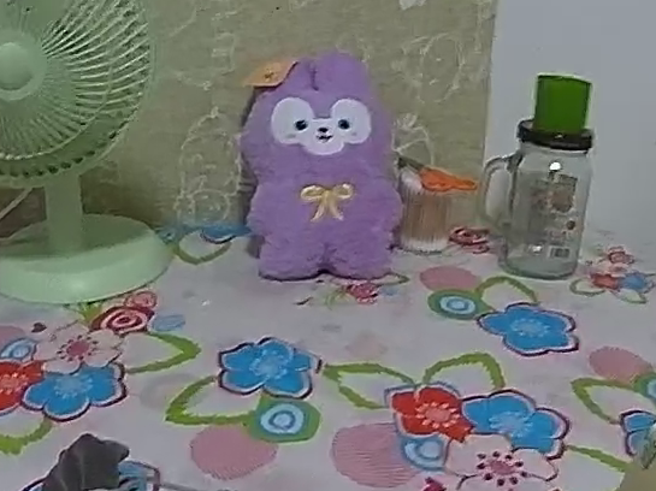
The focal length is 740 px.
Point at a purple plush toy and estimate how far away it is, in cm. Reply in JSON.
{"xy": [320, 183], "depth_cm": 65.0}
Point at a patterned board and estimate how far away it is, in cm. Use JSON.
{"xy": [320, 39], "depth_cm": 71.9}
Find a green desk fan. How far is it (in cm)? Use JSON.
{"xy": [25, 123], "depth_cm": 50.2}
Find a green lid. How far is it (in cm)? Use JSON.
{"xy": [562, 106], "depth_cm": 63.5}
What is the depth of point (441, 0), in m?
0.714
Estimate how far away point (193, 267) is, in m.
0.681
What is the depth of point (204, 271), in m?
0.675
